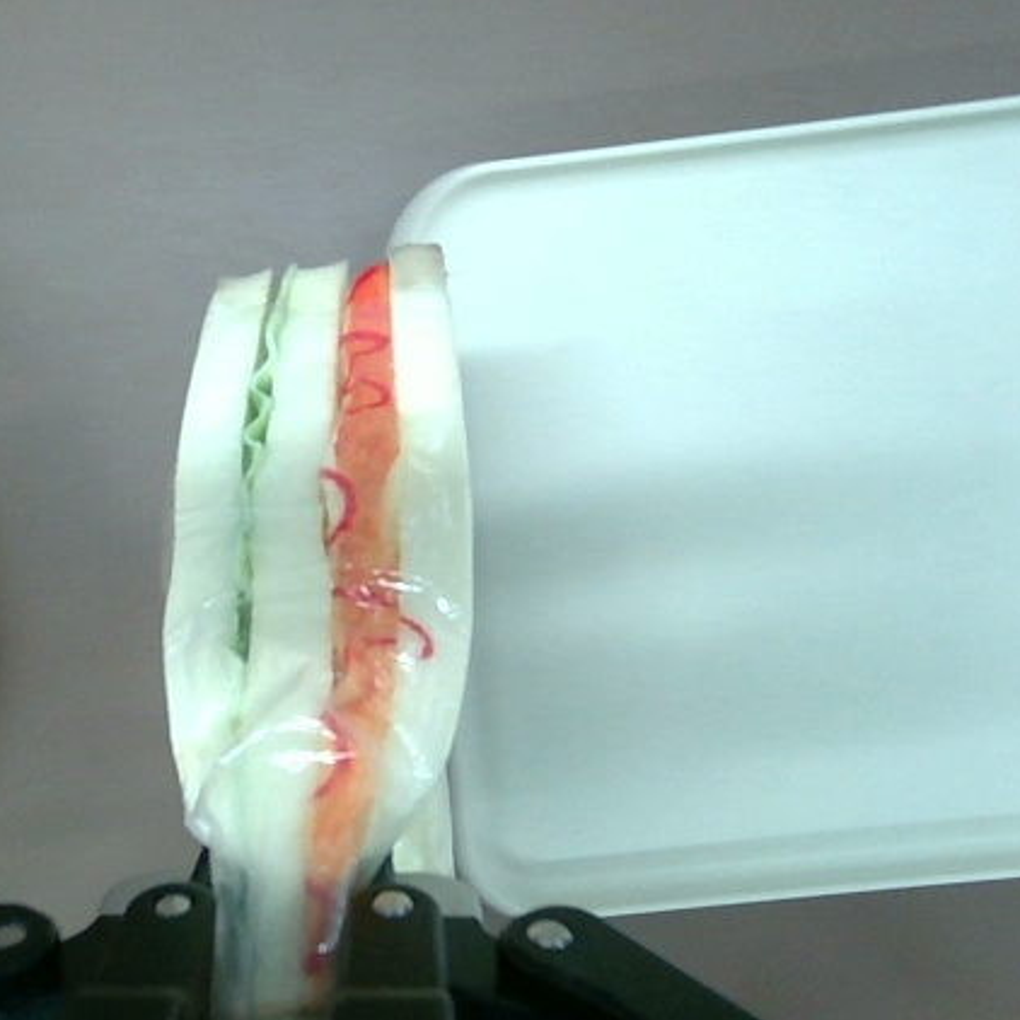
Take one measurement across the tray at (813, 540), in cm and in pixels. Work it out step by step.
Physical size ~ 26.9 cm
Edges: (766, 132), (847, 889)
Size in pixels = sqrt((847 - 766)**2 + (889 - 132)**2) = 761 px
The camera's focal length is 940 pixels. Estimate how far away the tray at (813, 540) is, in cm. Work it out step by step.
Distance = focal length * physical size / size in pixels = 940 * 26.9 / 761 = 33.2 cm
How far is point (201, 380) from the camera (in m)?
0.162
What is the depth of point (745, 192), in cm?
30.4
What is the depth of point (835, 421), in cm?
31.6
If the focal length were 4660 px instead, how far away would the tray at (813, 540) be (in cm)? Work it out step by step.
Distance = focal length * physical size / size in pixels = 4660 * 26.9 / 761 = 164.7 cm
